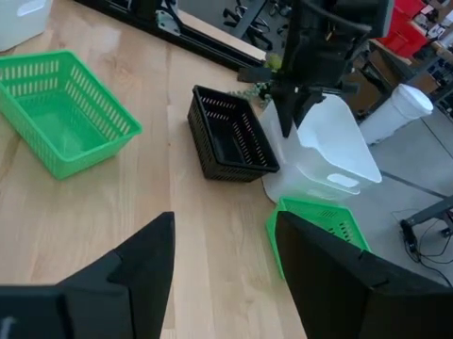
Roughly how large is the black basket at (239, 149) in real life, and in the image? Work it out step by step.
True size ≈ 15.6 cm
Edges: (211, 89), (245, 181)
Size in the image = sqrt((245 - 211)^2 + (181 - 89)^2) = 98 px
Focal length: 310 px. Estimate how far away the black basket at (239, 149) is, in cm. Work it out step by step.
Distance from the camera = focal length * true size / size in the image = 310 * 15.6 / 98 = 49.3 cm
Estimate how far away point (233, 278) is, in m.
0.365
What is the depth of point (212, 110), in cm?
51.3
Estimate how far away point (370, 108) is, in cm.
322.9
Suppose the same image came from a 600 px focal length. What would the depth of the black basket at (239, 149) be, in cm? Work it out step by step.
Distance from the camera = focal length * true size / size in the image = 600 * 15.6 / 98 = 95.5 cm
